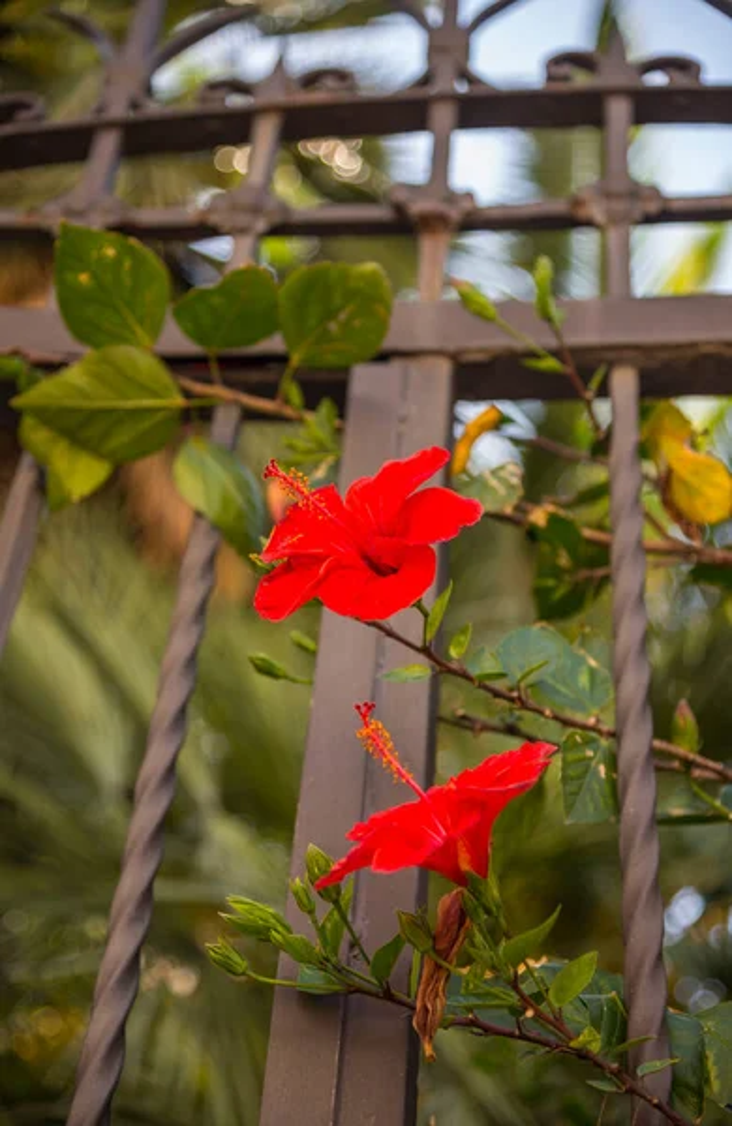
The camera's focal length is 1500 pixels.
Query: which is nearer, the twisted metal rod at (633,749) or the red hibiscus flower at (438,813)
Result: the red hibiscus flower
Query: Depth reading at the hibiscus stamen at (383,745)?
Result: 67.3 cm
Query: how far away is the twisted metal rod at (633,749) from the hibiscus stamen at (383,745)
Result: 13.7 cm
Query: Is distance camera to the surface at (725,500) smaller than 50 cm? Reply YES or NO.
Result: NO
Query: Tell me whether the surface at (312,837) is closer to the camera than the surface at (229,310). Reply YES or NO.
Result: YES
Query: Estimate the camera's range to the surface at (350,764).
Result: 74.9 cm
